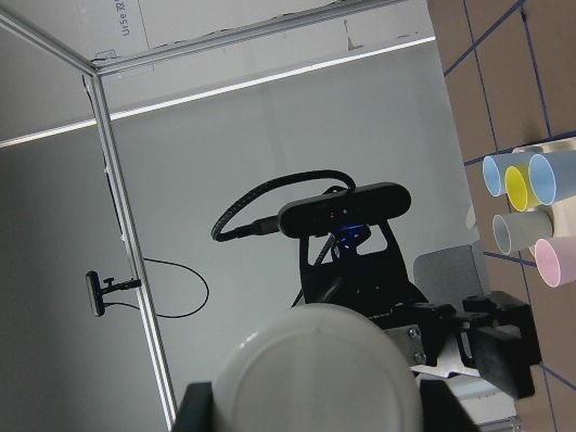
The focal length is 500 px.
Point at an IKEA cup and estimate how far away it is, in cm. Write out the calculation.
Location: (566, 258)
Endpoints: (570, 236), (575, 280)
Span in pixels = √((575 − 570)² + (280 − 236)²) = 44 px
Real span ≈ 6.5 cm
Depth = focal length × real span ÷ span in pixels = 500 × 6.5 ÷ 44 = 73.9 cm
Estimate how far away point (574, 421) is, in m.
1.005
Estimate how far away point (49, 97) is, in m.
2.630
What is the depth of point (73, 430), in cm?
269.9
